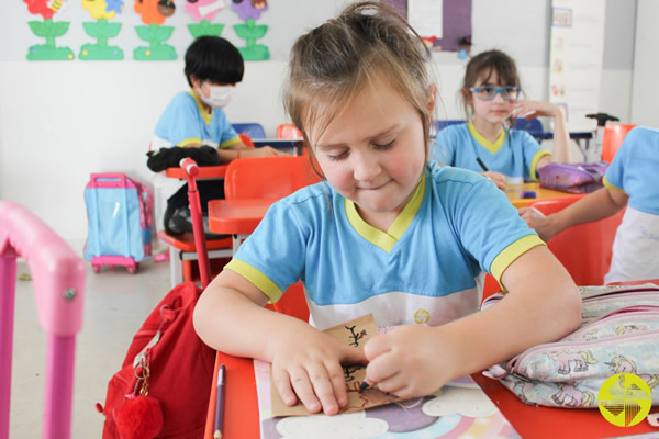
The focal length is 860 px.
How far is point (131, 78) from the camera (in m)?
3.268
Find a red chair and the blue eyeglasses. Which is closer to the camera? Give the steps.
Red chair: at (272, 187), depth ≈ 190.0 cm
Blue eyeglasses: at (494, 90), depth ≈ 236.1 cm
Compare the depths: 190.0 < 236.1
Closer to the camera: red chair
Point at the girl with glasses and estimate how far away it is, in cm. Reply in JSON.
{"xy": [498, 124], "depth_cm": 240.2}
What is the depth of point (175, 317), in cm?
154.9
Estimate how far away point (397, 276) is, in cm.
137.0
